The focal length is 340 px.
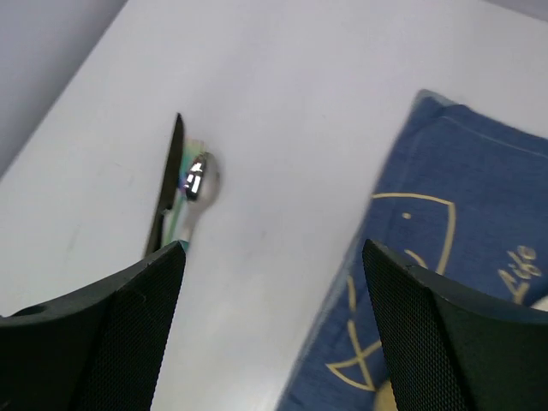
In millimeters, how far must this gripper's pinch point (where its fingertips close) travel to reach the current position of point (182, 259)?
41

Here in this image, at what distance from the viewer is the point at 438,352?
0.272 feet

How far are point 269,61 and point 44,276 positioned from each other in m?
0.360

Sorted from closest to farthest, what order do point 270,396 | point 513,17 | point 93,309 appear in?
point 93,309
point 270,396
point 513,17

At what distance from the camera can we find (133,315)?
9.7cm

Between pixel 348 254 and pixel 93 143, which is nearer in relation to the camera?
pixel 348 254

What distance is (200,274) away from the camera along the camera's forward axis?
35.6cm

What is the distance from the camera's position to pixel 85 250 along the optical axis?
0.372m

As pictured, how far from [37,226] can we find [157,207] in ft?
0.481

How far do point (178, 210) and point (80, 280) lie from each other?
0.132 m

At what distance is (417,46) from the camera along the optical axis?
15.57 inches

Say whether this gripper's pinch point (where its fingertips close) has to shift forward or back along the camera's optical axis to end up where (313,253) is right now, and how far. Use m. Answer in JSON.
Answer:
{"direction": "forward", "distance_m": 0.202}

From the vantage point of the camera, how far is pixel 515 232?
33.8cm

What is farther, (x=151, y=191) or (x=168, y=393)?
(x=151, y=191)

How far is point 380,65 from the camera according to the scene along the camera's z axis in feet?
1.291

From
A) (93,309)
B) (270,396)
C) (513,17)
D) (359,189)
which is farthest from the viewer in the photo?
(513,17)

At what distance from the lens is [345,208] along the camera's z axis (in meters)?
0.359

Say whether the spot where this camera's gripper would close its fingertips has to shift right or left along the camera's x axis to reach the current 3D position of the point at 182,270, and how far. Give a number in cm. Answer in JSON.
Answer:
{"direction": "left", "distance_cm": 4.0}

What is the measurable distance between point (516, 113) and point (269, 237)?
0.306 metres

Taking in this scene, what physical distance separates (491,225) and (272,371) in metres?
0.267

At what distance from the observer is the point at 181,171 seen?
381 millimetres

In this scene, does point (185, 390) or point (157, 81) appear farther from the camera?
point (157, 81)

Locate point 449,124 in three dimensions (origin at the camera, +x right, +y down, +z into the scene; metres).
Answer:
(0.190, -0.092, 0.364)

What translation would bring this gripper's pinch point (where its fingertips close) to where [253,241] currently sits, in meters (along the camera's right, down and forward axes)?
(-0.023, 0.018, 0.210)

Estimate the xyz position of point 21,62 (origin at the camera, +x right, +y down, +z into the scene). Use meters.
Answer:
(-0.303, -0.173, 0.394)

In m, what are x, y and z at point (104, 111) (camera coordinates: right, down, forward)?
(-0.212, -0.119, 0.410)

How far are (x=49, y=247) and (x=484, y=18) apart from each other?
0.576 metres
